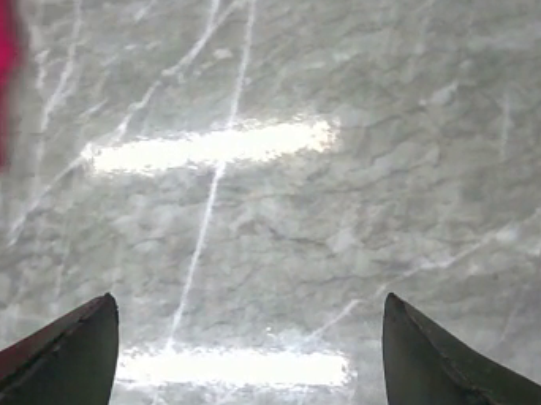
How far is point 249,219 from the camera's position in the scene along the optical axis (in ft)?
0.998

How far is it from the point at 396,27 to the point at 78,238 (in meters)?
0.196

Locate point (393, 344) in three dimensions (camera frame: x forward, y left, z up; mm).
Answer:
(132, -26, -31)

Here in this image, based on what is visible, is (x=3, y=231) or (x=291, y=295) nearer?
(x=291, y=295)

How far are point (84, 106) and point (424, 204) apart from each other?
0.601ft

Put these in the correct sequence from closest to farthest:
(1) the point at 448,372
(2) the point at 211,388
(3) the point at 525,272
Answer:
1. (1) the point at 448,372
2. (3) the point at 525,272
3. (2) the point at 211,388

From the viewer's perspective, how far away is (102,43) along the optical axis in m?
0.327

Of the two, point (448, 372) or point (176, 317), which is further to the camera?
point (176, 317)

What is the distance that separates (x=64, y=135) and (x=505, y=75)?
22.3 cm

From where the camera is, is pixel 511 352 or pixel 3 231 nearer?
pixel 511 352

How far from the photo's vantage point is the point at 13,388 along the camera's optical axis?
0.089 m

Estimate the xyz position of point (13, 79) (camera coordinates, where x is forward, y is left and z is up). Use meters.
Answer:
(0.346, 0.142, 0.068)

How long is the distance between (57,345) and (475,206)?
206 mm

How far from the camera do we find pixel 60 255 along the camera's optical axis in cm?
34.2

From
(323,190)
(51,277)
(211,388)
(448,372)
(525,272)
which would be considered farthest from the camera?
(51,277)

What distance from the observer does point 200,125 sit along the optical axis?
0.311m

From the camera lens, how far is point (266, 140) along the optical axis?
0.300 m

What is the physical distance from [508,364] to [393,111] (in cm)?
12.2

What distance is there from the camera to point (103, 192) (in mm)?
331

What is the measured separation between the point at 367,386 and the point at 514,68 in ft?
0.510

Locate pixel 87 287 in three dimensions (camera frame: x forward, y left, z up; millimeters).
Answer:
(337, 100, -46)

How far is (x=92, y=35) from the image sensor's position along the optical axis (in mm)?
328

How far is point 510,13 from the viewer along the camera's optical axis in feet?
0.860
